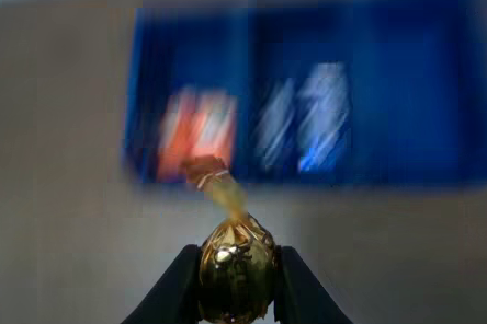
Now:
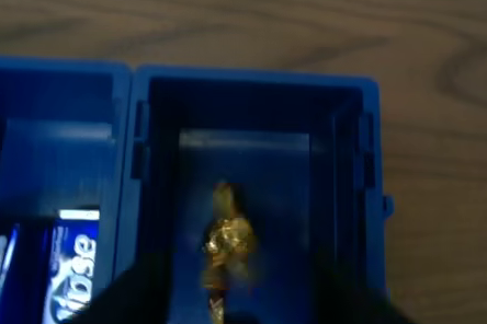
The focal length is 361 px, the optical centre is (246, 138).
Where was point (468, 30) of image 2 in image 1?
out of view
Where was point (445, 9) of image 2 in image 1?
out of view
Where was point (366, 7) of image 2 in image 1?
out of view
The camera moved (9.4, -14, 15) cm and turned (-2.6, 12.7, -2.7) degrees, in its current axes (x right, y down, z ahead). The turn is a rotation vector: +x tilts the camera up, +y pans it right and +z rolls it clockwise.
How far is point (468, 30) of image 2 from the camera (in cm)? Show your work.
In image 1: out of view, so can't triangulate
Depth ≈ 25.5 cm
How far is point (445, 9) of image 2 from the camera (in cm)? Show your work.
In image 1: out of view, so can't triangulate
Depth ≈ 25.7 cm
